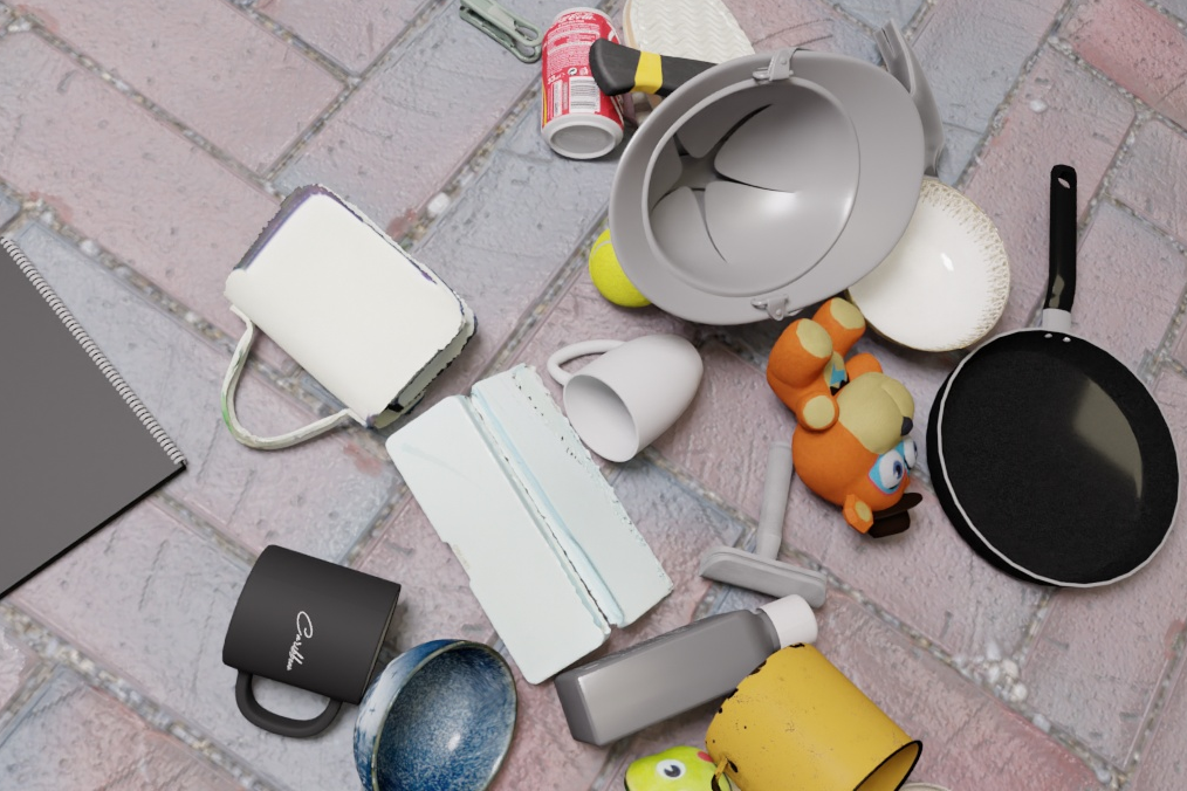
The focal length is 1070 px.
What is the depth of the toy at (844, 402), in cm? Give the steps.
Opposite edges: (785, 328), (908, 527)
Actual span ≈ 17.0 cm
Apparent span = √((908 - 785)² + (527 - 328)²) = 234 px
Depth = focal length × actual span / apparent span = 1070 × 17.0 / 234 = 77.7 cm
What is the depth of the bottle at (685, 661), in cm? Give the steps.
Opposite edges: (565, 716), (816, 619)
Actual span ≈ 17.9 cm
Apparent span = √((816 - 565)² + (716 - 619)²) = 269 px
Depth = focal length × actual span / apparent span = 1070 × 17.9 / 269 = 71.2 cm
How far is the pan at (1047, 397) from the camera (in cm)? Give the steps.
Opposite edges: (1052, 171), (1174, 512)
Actual span ≈ 29.2 cm
Apparent span = √((1174 - 1052)² + (512 - 171)²) = 362 px
Depth = focal length × actual span / apparent span = 1070 × 29.2 / 362 = 86.3 cm
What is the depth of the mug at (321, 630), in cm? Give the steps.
Opposite edges: (330, 562), (273, 733)
Actual span ≈ 11.4 cm
Apparent span = √((330 - 273)² + (733 - 562)²) = 180 px
Depth = focal length × actual span / apparent span = 1070 × 11.4 / 180 = 67.8 cm
